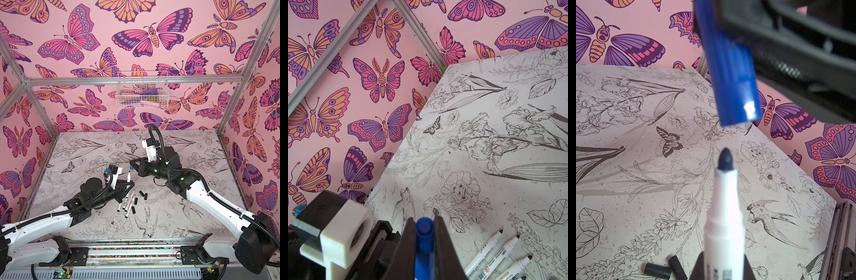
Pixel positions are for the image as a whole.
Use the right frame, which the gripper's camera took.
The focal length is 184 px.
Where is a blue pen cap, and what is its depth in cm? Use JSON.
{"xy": [729, 78], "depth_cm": 5.2}
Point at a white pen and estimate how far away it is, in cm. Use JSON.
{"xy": [725, 226], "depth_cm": 5.8}
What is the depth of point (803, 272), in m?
0.36
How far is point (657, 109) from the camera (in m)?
0.48
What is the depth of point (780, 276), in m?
0.33
